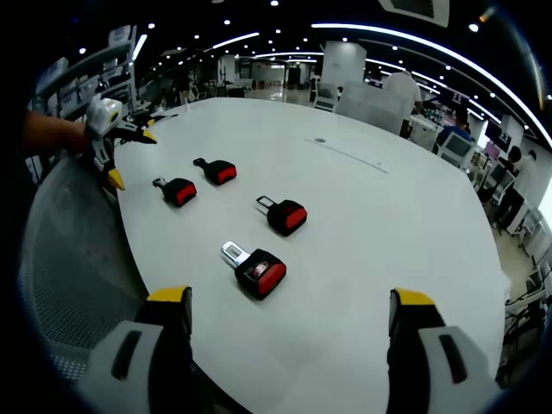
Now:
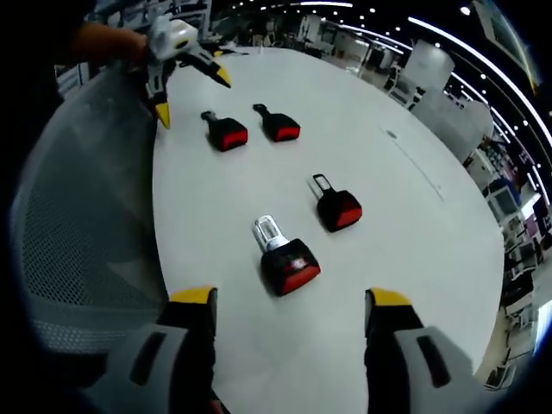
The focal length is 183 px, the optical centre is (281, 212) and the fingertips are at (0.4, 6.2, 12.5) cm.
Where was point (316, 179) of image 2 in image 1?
[259, 201]
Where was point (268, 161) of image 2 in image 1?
[218, 203]
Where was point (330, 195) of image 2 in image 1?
[274, 208]
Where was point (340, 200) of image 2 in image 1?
[283, 209]
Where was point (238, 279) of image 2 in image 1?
[221, 295]
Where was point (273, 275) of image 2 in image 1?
[248, 283]
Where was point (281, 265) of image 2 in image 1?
[250, 273]
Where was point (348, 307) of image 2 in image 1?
[324, 290]
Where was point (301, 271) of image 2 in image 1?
[267, 271]
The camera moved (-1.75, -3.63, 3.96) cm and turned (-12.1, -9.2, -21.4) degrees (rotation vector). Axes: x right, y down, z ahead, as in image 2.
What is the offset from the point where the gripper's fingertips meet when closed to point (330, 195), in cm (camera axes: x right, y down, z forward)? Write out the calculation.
In image 1: (274, 208)
Lens distortion: small
Without the rotation = (274, 208) rotated by (12.1, 9.2, 21.4) degrees = (313, 172)
Disparity in y = 172 − 195 = -23 px
Pixels from centre = 172 − 212 = -40 px
Depth = (focal length × move down − pixels from centre × move ahead) ÷ disparity = (183 × (-3.63) − (-40) × 3.96) ÷ (-23) = (-664.29 − (-158.4)) ÷ (-23) = -505.89 ÷ (-23) = 22.0 cm
Right of the camera ≈ 6.1 cm
Down from the camera ≈ -2.1 cm
From the fingertips = (right, down, depth) − fingertips = (6.1, -2.1, 22.0) − (0.4, 6.2, 12.5) = (5.7, -8.3, 9.5) cm
Between the fingers? no
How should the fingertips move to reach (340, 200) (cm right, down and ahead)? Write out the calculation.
In image 1: (283, 209)
Lens distortion: small
Without the rotation = (283, 209) rotated by (12.1, 9.2, 21.4) degrees = (321, 177)
Disparity in y = 177 − 200 = -23 px
Pixels from centre = 177 − 212 = -35 px
Depth = (focal length × move down − pixels from centre × move ahead) ÷ disparity = (183 × (-3.63) − (-35) × 3.96) ÷ (-23) = (-664.29 − (-138.6)) ÷ (-23) = -525.69 ÷ (-23) = 22.9 cm
Right of the camera ≈ 7.6 cm
Down from the camera ≈ -1.5 cm
From the fingertips = (right, down, depth) − fingertips = (7.6, -1.5, 22.9) − (0.4, 6.2, 12.5) = (7.2, -7.7, 10.4) cm
Between the fingers? no
